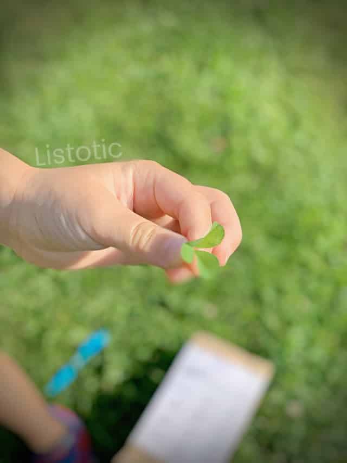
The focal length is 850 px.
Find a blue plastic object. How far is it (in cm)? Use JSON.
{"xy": [77, 362], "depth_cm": 131.1}
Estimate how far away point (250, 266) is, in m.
1.390
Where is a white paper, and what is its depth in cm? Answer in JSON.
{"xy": [199, 409], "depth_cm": 129.4}
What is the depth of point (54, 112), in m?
0.955
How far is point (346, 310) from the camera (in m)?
1.396
